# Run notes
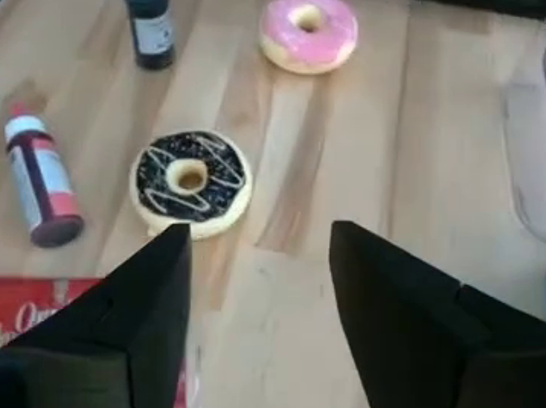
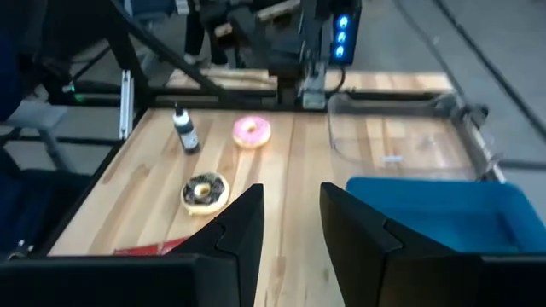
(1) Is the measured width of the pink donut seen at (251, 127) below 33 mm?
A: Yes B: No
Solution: B
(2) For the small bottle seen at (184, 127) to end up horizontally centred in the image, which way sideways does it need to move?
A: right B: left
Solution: A
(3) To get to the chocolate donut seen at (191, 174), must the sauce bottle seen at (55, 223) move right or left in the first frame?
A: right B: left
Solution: A
